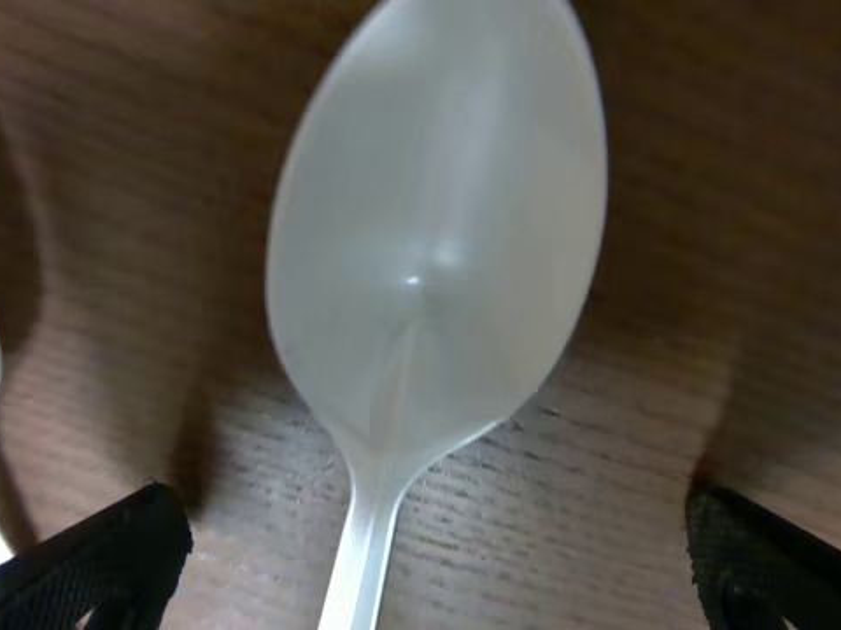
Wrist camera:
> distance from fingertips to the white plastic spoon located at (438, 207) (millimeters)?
53 mm.
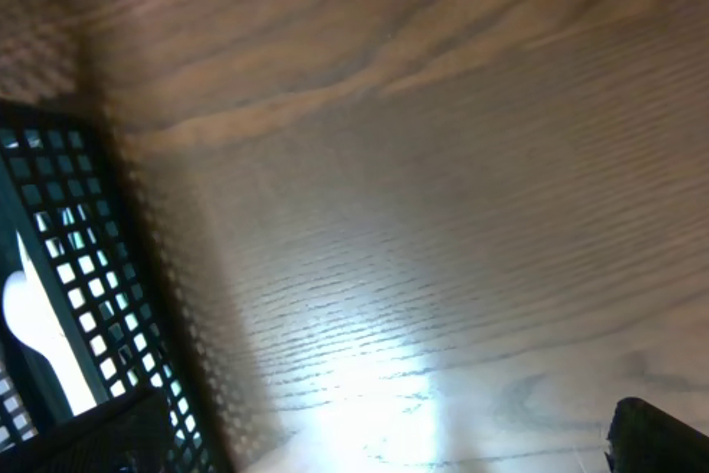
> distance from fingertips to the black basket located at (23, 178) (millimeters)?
194 mm.
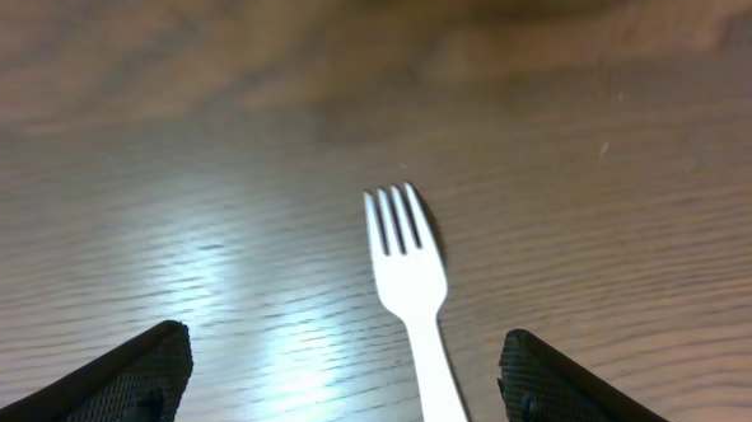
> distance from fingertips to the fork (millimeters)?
69 mm.
